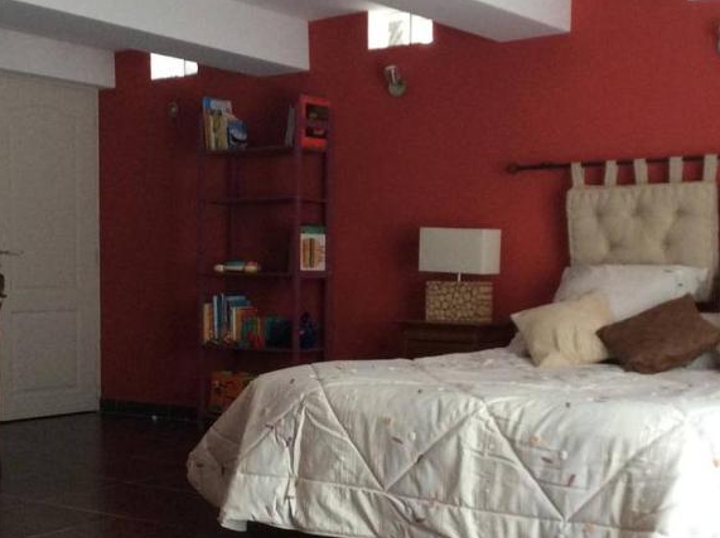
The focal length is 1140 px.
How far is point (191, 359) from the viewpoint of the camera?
7286 millimetres

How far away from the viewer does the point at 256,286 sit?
7116mm

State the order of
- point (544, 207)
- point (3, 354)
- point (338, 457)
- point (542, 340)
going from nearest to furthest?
point (338, 457) → point (542, 340) → point (544, 207) → point (3, 354)

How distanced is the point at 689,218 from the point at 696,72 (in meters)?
0.69

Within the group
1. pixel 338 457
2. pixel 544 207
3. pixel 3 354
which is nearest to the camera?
pixel 338 457

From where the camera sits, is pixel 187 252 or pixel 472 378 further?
pixel 187 252

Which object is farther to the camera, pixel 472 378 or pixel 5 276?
pixel 5 276

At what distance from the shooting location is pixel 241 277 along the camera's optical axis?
7.21 m

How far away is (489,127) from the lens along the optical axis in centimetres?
608

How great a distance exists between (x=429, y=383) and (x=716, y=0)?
2.60m

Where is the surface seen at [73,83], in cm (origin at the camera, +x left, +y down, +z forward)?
(186, -120, 748)

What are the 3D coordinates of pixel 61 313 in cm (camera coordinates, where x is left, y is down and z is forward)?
(196, 29, 749)

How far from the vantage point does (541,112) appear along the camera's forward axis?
5871mm

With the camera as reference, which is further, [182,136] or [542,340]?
[182,136]

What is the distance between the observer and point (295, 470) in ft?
12.7

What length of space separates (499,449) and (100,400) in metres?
4.86

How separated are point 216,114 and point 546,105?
207 centimetres

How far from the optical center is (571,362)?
459 cm

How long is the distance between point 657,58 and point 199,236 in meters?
2.89

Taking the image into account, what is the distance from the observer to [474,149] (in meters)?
6.13

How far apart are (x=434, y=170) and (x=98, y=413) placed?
2.97 meters

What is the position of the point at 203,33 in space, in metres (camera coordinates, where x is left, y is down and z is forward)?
(0.83, -1.25, 6.15)

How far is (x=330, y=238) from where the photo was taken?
6.71 metres
